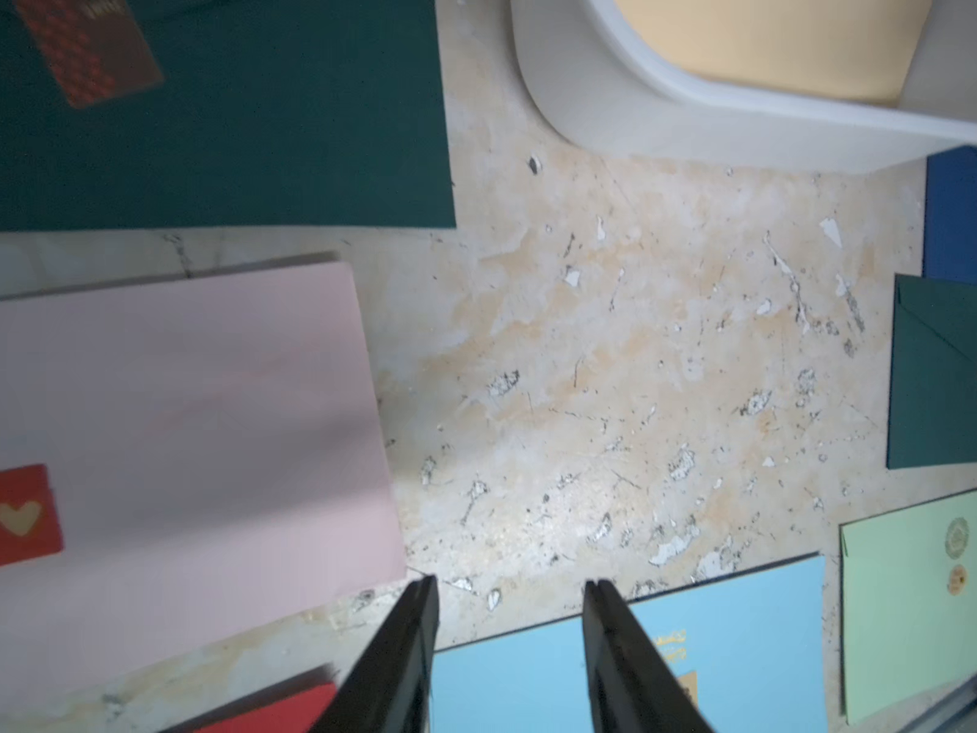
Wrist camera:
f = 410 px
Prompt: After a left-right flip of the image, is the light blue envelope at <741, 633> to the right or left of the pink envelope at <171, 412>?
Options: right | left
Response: left

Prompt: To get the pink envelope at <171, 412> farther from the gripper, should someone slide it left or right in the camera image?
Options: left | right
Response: left

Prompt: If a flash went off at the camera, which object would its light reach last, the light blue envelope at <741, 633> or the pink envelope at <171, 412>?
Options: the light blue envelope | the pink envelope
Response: the light blue envelope

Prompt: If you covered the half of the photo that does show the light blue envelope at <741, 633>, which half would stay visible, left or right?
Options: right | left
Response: left

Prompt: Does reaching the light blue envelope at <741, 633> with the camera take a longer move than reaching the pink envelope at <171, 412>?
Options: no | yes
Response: yes

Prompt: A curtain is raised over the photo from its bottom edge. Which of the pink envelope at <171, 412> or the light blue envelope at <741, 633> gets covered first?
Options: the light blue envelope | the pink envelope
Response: the light blue envelope

